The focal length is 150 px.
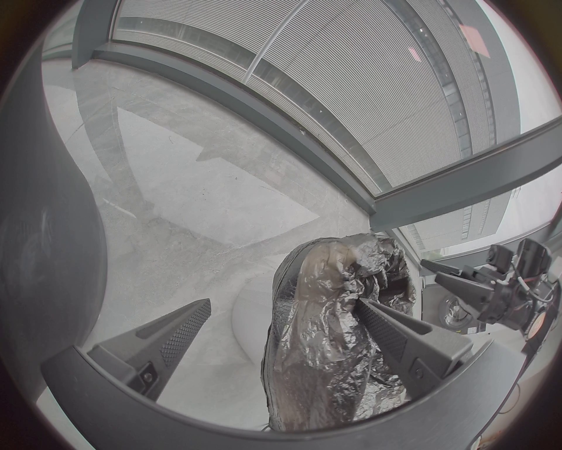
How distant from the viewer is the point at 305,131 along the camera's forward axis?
472mm

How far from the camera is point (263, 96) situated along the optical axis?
391mm

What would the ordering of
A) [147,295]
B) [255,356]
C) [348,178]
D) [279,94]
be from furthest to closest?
[348,178]
[279,94]
[255,356]
[147,295]

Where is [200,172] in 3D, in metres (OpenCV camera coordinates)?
(-0.165, -0.110, 0.282)

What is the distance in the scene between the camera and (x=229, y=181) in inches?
12.50

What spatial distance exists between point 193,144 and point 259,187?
0.181 metres

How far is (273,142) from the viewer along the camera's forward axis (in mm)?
434

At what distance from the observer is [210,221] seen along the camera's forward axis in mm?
272

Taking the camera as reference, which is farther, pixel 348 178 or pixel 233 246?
pixel 348 178

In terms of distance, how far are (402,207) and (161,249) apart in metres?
0.831

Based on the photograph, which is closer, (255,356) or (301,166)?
(255,356)

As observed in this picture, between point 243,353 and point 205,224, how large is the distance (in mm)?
260

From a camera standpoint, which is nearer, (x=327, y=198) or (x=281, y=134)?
(x=281, y=134)

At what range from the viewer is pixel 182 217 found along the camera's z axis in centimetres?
24.3

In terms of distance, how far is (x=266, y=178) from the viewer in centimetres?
38.0

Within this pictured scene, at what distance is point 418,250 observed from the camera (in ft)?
3.805

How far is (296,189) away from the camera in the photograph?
0.433 metres

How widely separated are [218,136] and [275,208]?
0.231 meters

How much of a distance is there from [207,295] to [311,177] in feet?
1.464

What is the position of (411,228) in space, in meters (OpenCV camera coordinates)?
(0.952, 0.018, 0.897)

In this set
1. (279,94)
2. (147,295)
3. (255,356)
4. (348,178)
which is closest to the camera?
(147,295)

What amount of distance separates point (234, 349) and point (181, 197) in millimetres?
301

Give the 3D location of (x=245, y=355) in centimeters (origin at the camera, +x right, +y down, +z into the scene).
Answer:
(-7.0, 25.3, 23.7)
